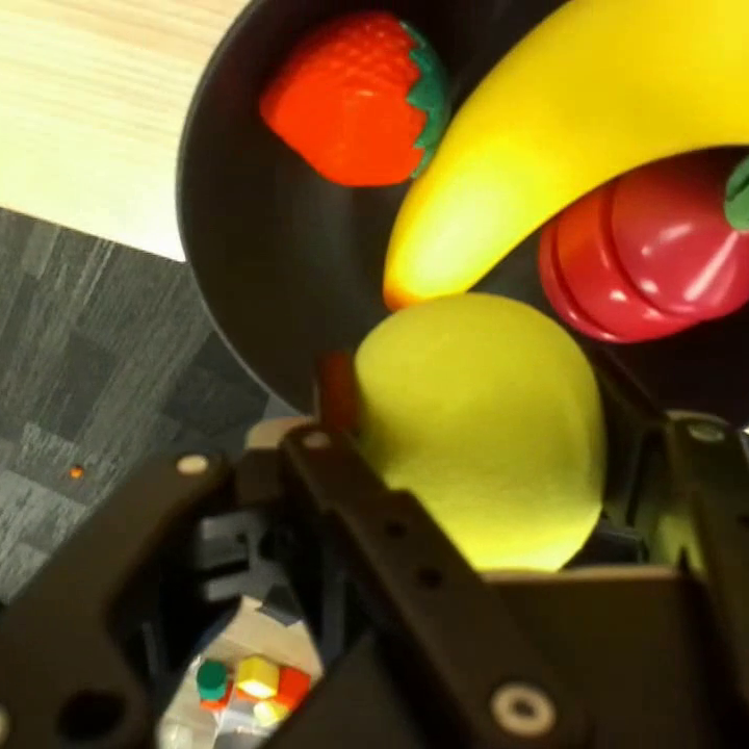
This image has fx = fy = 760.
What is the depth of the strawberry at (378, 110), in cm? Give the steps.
Physical span ~ 4.3 cm
Edge pixels: (302, 43), (429, 156)
Apparent span = sqrt((429 - 302)**2 + (156 - 43)**2) = 170 px
Depth = focal length * physical span / apparent span = 760 * 4.3 / 170 = 19.2 cm
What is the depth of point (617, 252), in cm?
20.2
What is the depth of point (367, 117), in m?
0.19
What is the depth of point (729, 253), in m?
0.19
